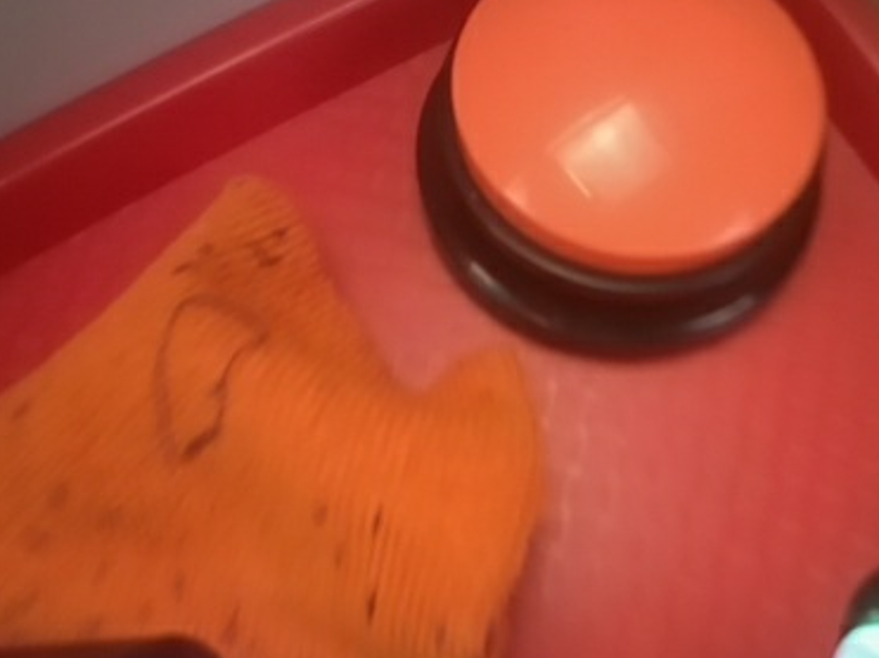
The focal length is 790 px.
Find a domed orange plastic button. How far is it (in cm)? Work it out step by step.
Position in the image: (636, 95)
Edge pixels: (453, 107), (825, 107)
Apparent span = 825 - 453 = 372 px
True span ≈ 7.0 cm
Depth = focal length · true span / apparent span = 790 · 7.0 / 372 = 14.9 cm
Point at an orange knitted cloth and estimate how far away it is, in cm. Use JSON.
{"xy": [216, 469], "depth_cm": 12.6}
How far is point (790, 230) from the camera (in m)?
0.152
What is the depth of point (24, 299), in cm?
16.1
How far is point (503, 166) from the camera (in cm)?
14.1
